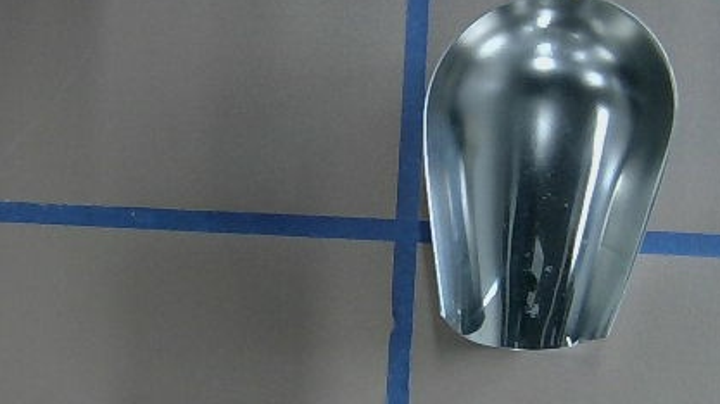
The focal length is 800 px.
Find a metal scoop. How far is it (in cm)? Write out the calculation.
Pixel: (551, 102)
Edges: (432, 79), (672, 79)
Span in pixels = 672 - 432 = 240 px
Actual span: about 9.2 cm
Distance = focal length * actual span / span in pixels = 800 * 9.2 / 240 = 30.7 cm
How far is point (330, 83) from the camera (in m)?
0.368
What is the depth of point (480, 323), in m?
0.340
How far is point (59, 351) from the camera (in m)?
0.374
